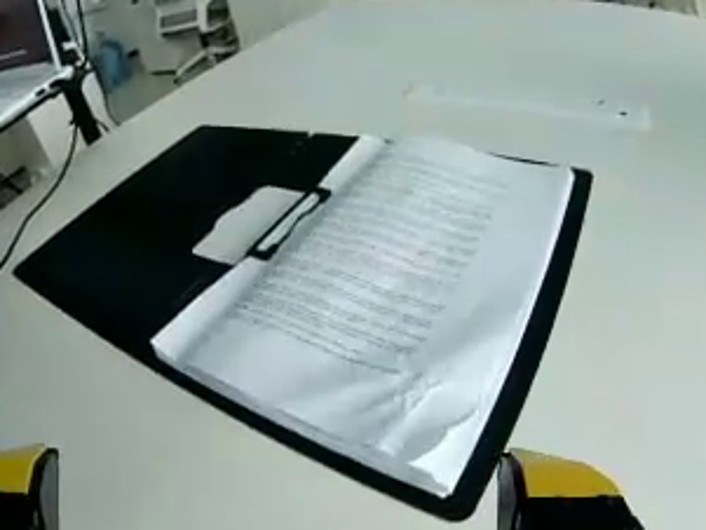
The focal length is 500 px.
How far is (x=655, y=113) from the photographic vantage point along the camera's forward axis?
47.4cm

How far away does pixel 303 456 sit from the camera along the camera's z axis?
25.2 cm

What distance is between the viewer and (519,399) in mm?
256

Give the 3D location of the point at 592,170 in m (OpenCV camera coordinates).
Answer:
(0.221, -0.082, 0.409)

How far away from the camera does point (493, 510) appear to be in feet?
0.697

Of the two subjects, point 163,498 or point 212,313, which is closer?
point 163,498

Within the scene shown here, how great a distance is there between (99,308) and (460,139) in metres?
0.375

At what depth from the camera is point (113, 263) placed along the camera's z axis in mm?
415

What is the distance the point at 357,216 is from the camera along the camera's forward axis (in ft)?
1.251

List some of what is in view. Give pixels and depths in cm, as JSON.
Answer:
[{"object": "pages", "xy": [402, 287], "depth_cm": 32.3}]

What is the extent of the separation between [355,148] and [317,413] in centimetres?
29.1

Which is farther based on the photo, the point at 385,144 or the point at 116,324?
the point at 385,144

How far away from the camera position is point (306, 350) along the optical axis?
29.2 cm

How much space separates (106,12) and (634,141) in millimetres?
4217

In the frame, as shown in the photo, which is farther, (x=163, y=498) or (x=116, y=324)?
(x=116, y=324)

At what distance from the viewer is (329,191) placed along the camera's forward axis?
0.428 metres

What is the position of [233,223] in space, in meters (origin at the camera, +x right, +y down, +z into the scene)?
(-0.106, -0.037, 0.432)

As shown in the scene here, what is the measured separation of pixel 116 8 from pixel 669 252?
4183mm
